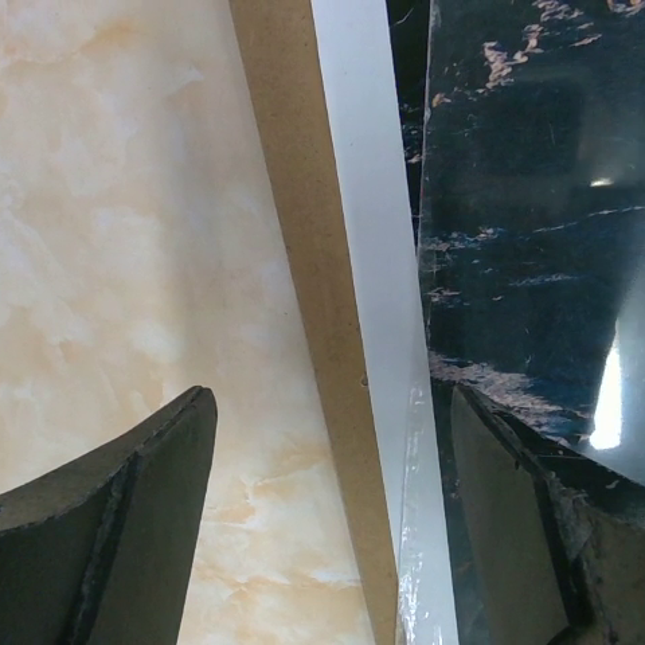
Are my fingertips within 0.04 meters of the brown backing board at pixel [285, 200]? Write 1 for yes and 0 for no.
0
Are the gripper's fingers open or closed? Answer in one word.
Open
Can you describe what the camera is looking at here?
Two dark gripper fingers reach in from the lower corners over a cream and peach marbled surface on the left and a glossy black, veined surface on the right. Between them run a brown strip and a white strip side by side, with some clear, shiny film along the white one. Bright reflections show on the black surface.
